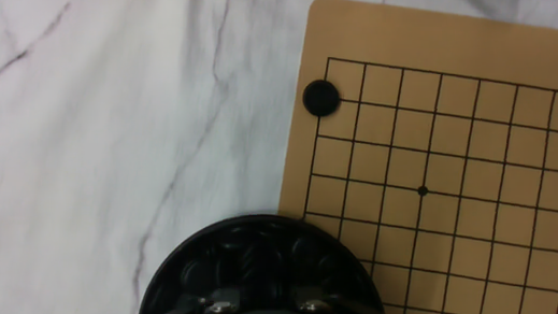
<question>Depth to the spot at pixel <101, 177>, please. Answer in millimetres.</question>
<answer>292 mm</answer>
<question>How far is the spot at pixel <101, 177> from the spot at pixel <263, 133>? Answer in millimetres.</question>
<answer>101 mm</answer>
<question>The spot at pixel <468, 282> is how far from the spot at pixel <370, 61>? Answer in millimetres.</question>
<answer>144 mm</answer>
